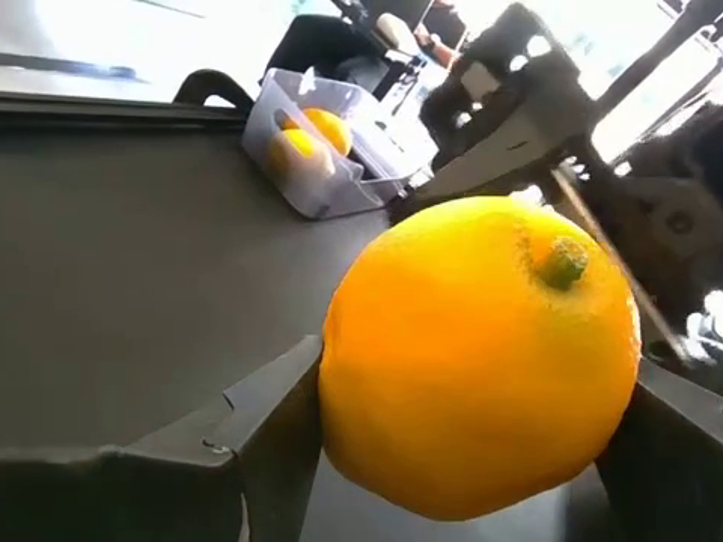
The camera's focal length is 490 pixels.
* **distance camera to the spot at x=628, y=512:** 0.071 m.
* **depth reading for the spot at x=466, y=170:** 0.160 m.
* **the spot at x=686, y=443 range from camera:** 0.061 m.
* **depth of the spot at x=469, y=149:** 0.174 m.
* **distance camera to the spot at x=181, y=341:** 0.314 m.
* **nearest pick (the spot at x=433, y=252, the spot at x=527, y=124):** The spot at x=433, y=252.
